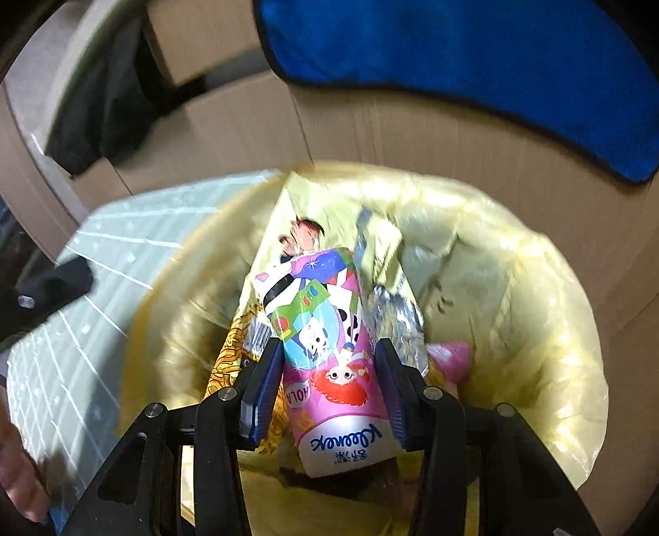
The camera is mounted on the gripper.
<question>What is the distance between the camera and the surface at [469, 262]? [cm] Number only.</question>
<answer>14.3</answer>
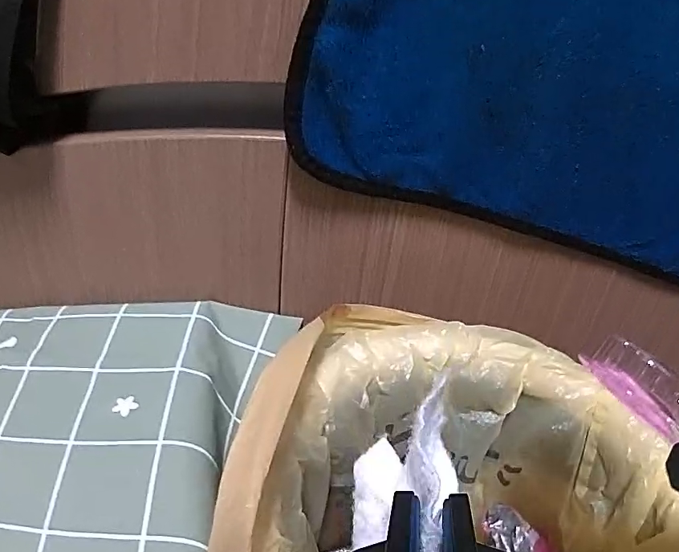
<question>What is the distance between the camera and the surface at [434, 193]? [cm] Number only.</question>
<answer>27.3</answer>
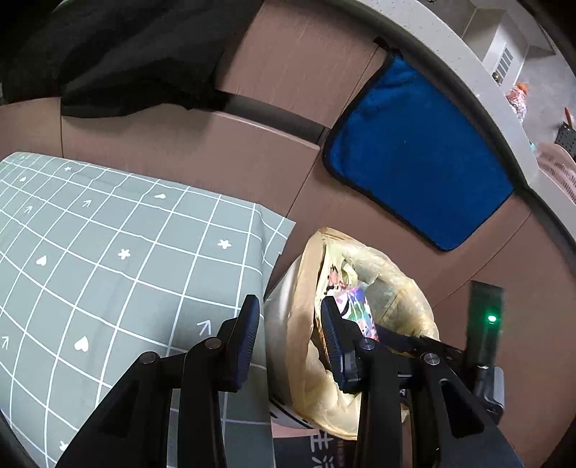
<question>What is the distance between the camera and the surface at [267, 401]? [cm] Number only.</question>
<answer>14.0</answer>
